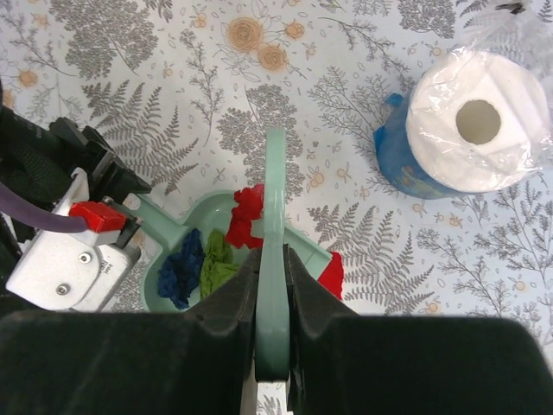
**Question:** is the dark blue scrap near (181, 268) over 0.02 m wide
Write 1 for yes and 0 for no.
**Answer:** 1

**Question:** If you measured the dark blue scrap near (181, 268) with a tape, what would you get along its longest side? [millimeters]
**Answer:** 66 mm

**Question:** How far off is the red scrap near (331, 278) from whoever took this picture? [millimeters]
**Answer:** 339 mm

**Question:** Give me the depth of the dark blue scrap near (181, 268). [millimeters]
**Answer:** 307 mm

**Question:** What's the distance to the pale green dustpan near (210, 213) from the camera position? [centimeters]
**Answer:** 32.8 cm

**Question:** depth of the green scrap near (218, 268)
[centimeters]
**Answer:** 29.8 cm

